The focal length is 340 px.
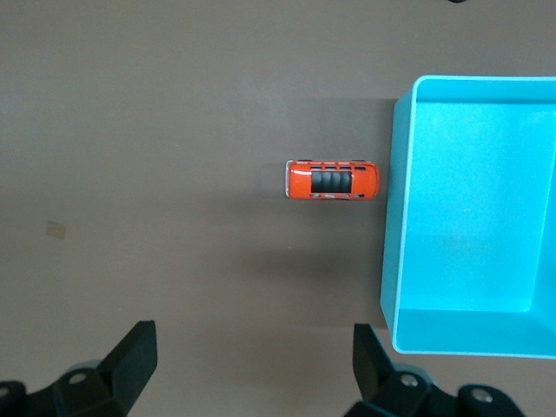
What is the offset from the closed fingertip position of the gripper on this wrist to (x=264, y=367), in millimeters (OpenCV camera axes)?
(-14, 187, 360)

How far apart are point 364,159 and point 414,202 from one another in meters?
0.094

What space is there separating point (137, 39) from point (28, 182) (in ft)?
0.863

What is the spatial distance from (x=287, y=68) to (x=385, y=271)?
30.5 cm

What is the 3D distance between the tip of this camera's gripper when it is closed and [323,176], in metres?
0.279

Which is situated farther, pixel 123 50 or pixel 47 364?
pixel 47 364

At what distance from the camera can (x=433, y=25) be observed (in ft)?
1.412

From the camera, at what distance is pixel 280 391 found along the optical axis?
52.9 centimetres

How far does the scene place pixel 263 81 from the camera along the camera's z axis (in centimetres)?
45.1

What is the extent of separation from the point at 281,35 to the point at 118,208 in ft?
1.096

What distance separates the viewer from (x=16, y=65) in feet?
1.511

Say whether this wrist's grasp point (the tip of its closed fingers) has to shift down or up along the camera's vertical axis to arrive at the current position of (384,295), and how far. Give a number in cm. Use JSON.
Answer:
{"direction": "down", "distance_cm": 5.9}

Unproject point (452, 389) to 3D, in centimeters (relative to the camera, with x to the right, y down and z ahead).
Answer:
(26.7, 27.9, 51.7)

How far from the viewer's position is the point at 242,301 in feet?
1.661

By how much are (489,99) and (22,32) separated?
624 millimetres

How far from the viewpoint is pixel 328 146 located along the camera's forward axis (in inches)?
18.24

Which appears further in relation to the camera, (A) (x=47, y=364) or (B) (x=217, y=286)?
(A) (x=47, y=364)

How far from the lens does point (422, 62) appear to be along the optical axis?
0.439m

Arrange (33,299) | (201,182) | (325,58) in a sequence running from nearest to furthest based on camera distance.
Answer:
1. (325,58)
2. (201,182)
3. (33,299)

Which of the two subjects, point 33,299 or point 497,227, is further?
point 33,299

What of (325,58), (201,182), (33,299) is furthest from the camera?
(33,299)

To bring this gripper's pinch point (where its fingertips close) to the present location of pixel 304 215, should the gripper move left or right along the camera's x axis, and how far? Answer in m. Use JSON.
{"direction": "right", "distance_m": 0.045}

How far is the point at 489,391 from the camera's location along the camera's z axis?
3.79 inches

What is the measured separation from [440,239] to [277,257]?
0.235 m

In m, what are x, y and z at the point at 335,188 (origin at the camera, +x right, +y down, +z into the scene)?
(0.069, -0.027, 0.418)

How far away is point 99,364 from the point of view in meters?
0.115

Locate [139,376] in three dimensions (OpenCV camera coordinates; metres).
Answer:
(-0.056, 0.066, 0.133)
